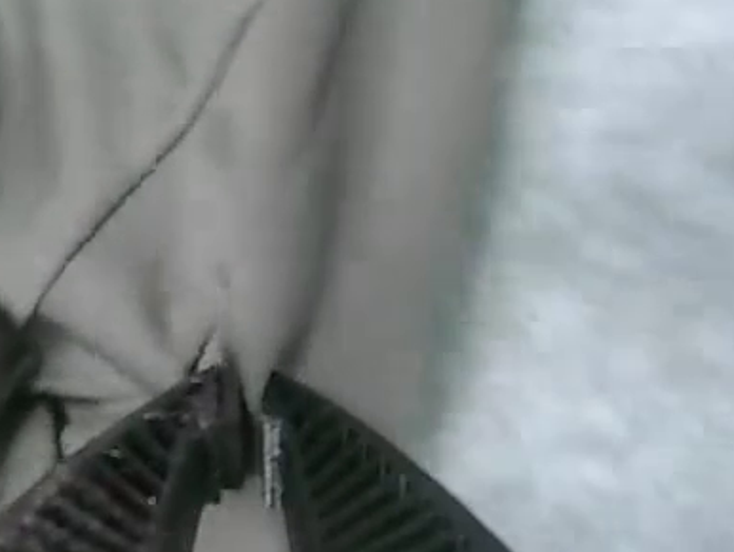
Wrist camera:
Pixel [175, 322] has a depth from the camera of 6 inches.
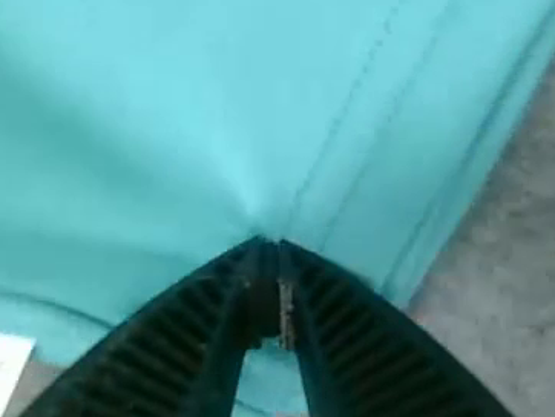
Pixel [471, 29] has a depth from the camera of 4 inches.
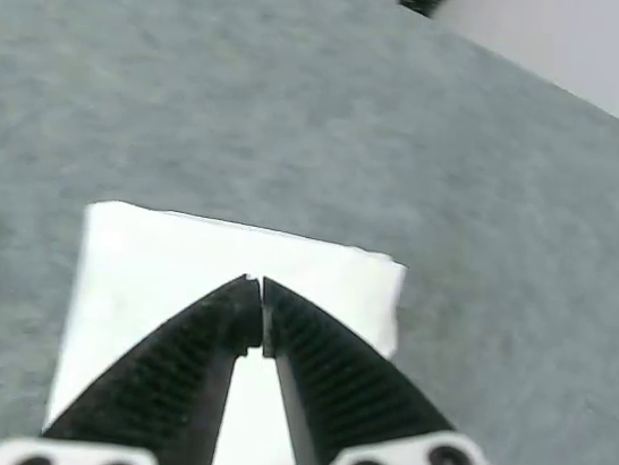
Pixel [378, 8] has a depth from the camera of 14 inches.
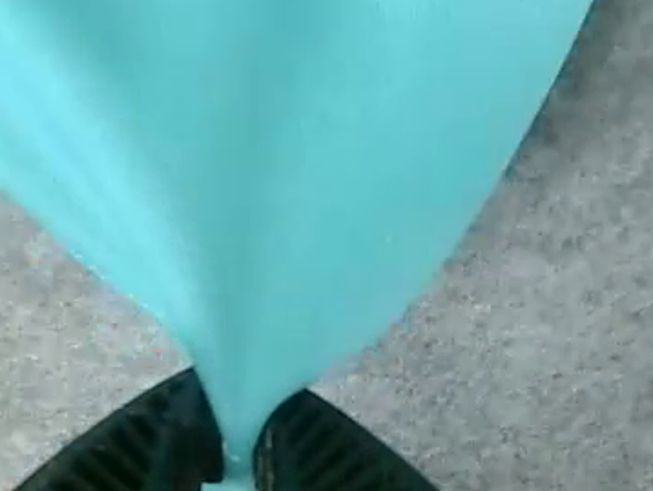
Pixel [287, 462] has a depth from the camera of 4 inches.
